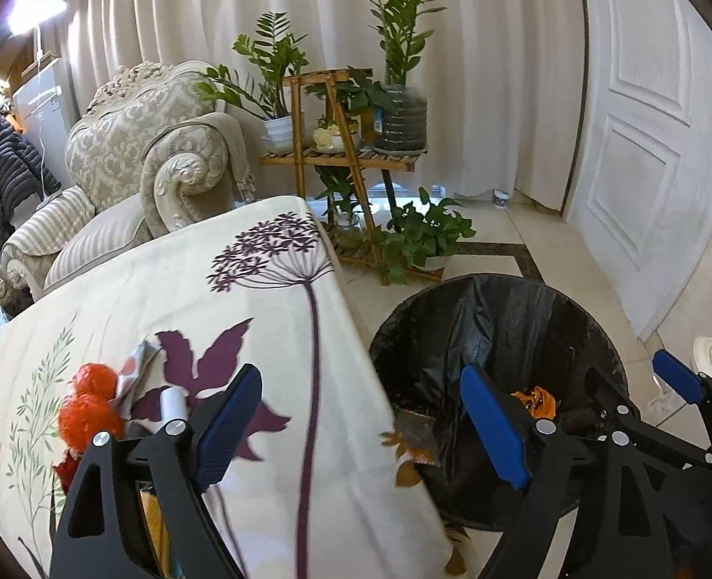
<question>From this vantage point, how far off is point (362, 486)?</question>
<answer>~11.6 centimetres</answer>
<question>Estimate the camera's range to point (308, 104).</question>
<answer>~88.1 centimetres</answer>
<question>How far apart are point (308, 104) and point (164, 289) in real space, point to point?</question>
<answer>~91.5 centimetres</answer>
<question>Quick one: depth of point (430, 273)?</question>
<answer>~99.6 centimetres</answer>
